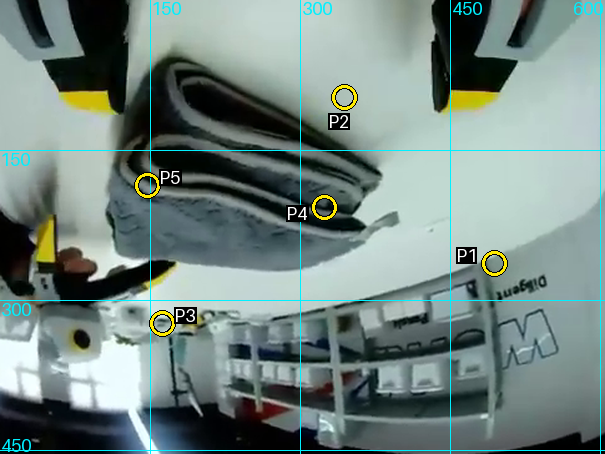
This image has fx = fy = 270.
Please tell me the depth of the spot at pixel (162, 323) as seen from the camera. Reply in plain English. I'd say 147.6 cm.
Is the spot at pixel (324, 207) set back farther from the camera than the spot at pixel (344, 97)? yes
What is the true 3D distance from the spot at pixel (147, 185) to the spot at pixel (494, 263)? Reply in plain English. My estimate is 279.1 cm.
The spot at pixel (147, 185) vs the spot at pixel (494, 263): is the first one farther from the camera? no
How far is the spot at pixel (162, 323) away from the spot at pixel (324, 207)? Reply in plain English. Around 169.8 cm, point to point.
